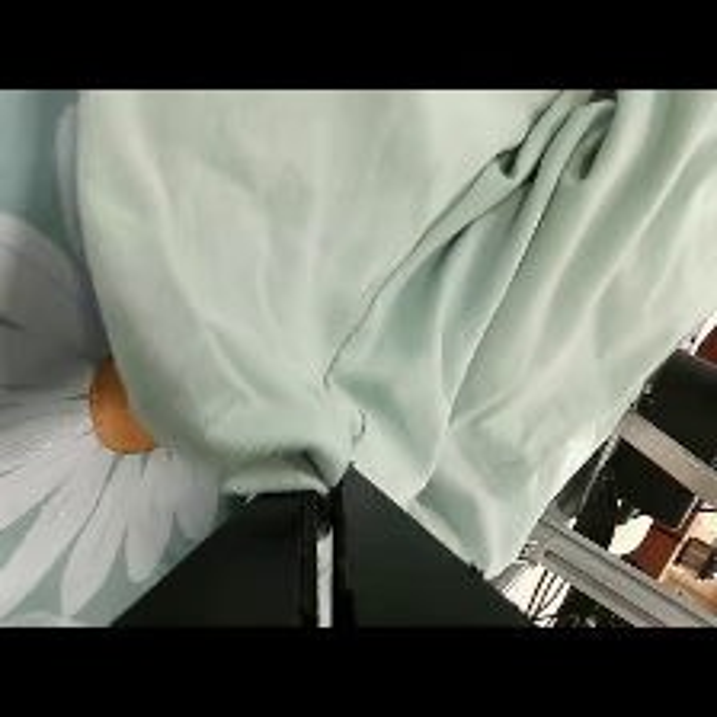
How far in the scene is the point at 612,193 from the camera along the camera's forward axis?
0.233 meters

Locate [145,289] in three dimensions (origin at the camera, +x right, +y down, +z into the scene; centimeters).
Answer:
(-3.1, -1.4, 12.8)

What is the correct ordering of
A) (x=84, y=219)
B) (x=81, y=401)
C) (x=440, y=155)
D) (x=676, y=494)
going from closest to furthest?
(x=84, y=219)
(x=81, y=401)
(x=440, y=155)
(x=676, y=494)

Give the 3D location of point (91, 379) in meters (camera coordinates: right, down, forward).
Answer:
(-0.047, 0.002, 0.148)

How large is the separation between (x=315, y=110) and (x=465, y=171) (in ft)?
0.183

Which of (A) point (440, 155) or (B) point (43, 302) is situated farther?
(A) point (440, 155)

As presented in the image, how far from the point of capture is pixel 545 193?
0.708ft

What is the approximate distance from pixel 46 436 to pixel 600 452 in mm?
548

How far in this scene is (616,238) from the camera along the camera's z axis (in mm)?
240

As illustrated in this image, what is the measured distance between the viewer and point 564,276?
0.801 ft

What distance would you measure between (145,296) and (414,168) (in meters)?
0.078

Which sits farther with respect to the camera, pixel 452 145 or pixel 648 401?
pixel 648 401

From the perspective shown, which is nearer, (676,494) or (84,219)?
(84,219)

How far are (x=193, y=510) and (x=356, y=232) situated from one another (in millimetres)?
83

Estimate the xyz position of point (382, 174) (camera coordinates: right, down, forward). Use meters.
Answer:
(0.011, -0.044, 0.173)

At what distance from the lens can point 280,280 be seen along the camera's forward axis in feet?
0.543

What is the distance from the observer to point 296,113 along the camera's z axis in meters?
0.148

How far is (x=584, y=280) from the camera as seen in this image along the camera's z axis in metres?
0.247

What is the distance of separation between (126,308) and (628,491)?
60.6 centimetres

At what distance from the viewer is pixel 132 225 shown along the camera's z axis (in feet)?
0.417

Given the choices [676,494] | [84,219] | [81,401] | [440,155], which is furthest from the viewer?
[676,494]

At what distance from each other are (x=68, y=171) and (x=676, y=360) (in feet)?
1.989

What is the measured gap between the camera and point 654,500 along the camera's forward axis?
0.634 meters
